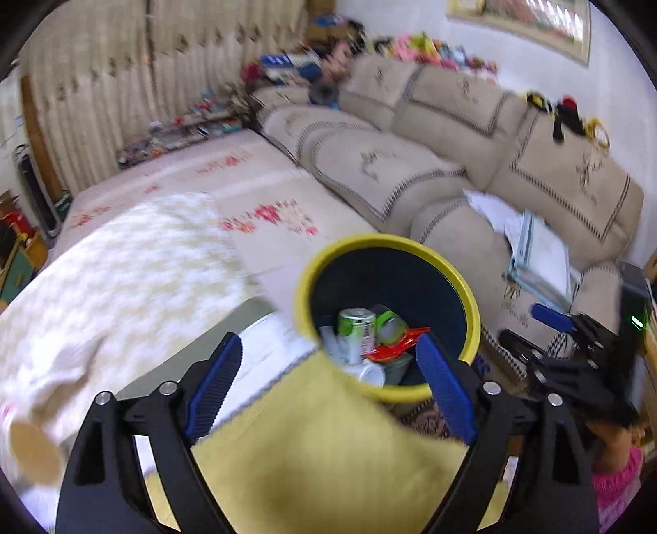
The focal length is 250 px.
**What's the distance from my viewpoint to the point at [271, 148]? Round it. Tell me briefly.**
Roughly 167 cm from the viewpoint.

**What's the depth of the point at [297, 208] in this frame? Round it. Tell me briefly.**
Maybe 119 cm.

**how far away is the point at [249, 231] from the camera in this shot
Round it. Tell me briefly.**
It's about 106 cm away.

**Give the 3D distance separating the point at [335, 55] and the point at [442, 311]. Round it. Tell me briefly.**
230 cm or so.

